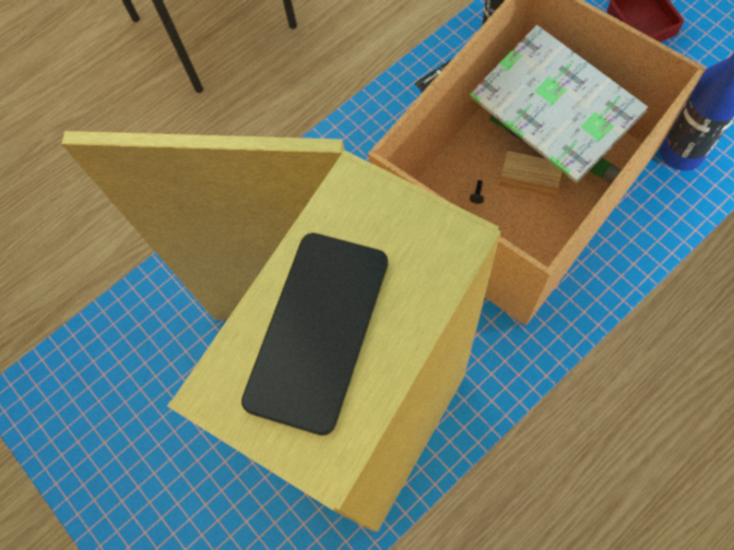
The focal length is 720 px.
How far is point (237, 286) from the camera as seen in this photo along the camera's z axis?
1006 mm

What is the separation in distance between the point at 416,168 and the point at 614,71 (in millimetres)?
349

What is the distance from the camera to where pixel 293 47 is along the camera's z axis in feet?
7.777

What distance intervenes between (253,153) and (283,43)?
184.6cm

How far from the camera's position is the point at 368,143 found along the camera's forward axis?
126.6cm

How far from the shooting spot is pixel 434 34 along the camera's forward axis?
1342 mm

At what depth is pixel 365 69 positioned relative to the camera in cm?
232.1

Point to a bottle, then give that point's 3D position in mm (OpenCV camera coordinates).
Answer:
[713,104], at (504, -249, 1038)

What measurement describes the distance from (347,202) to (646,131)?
30.33 inches

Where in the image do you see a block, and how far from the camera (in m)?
[530, 175], 1.181 m

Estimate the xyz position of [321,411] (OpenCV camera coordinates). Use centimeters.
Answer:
(-3.5, 10.5, 55.5)

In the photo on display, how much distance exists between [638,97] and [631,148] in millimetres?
104

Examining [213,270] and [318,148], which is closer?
[318,148]

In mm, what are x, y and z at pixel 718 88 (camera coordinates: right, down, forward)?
(503, -267, 1022)

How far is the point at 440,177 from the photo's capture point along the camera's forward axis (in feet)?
4.031

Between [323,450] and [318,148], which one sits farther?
[318,148]

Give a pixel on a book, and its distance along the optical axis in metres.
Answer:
(558, 103), 1.089 metres

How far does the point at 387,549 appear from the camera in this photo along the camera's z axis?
1.024 meters

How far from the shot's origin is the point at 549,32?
116.8cm

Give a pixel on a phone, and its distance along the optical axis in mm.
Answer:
(316, 334), 578 mm

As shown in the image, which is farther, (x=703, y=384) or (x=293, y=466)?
(x=703, y=384)
